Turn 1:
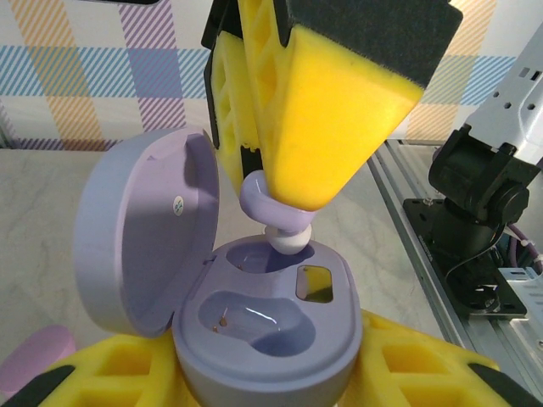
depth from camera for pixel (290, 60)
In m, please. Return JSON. {"value_m": 0.067}
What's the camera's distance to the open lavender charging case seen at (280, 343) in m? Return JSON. {"value_m": 0.067}
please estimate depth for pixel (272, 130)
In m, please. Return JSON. {"value_m": 0.075}
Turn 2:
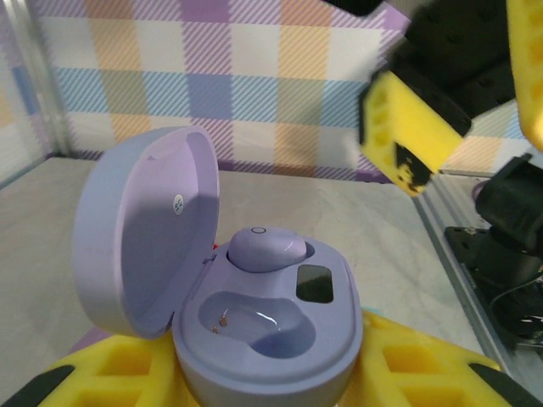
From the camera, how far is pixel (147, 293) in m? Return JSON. {"value_m": 0.070}
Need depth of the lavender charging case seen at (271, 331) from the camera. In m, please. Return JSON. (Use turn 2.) {"value_m": 0.069}
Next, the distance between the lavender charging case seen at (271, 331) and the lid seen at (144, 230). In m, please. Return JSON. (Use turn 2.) {"value_m": 0.034}
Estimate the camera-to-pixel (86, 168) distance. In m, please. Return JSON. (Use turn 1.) {"value_m": 0.561}
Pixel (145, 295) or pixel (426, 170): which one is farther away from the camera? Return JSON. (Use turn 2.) {"value": "pixel (426, 170)"}
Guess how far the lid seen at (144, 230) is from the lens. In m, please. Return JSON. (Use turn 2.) {"value_m": 0.071}
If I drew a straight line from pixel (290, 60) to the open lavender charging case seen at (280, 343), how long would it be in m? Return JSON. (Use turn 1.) {"value_m": 0.057}
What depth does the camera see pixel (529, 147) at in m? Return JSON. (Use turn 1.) {"value_m": 0.291}
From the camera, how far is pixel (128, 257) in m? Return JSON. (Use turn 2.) {"value_m": 0.064}
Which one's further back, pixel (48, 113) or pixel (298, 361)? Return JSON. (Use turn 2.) {"value": "pixel (48, 113)"}
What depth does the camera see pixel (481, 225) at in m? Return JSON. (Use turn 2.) {"value_m": 0.515}
